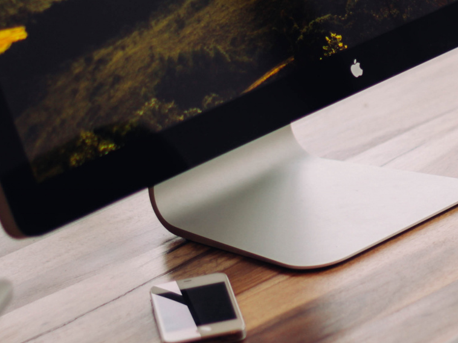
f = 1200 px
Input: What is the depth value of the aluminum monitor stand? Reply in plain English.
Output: It's roughly 979 mm from the lens.
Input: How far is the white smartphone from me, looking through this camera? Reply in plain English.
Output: Roughly 861 mm from the viewpoint.
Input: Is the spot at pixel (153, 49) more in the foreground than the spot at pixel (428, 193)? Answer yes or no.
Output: Yes.
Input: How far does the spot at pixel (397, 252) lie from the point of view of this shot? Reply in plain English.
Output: The depth is 921 mm.
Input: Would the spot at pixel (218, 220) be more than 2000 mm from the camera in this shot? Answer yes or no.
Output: No.
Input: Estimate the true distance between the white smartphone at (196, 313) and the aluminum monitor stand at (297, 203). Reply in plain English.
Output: 149 mm or so.
